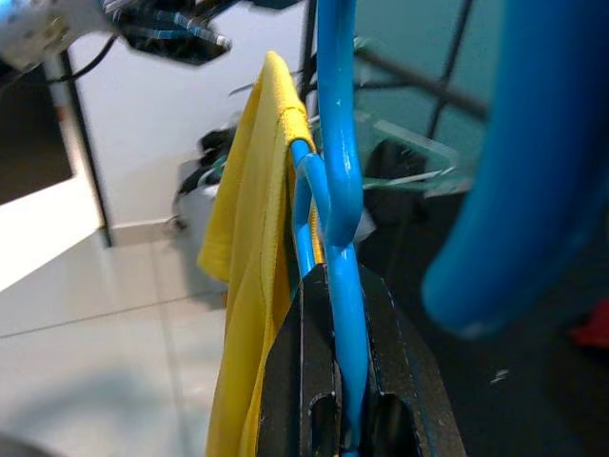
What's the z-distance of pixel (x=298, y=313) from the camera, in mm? 78 mm
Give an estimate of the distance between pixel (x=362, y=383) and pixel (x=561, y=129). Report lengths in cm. 5.9 cm
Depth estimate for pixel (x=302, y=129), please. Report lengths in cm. 13.6 cm
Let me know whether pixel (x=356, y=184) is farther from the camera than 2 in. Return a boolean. True
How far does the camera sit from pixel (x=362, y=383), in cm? 6.9 cm
